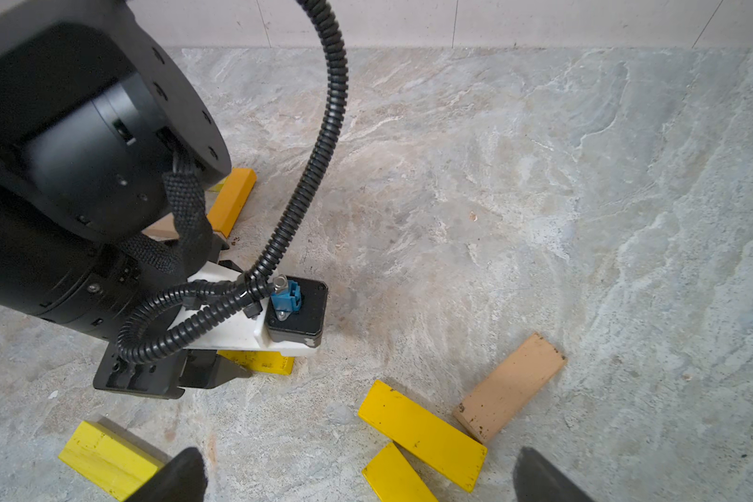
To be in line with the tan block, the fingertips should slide 0.115 m to the right.
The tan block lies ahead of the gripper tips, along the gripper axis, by 0.116 m.
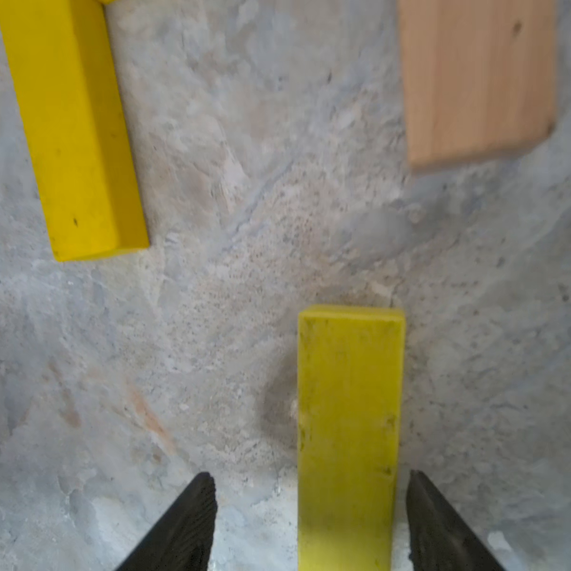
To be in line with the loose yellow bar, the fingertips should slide 0.012 m to the right.
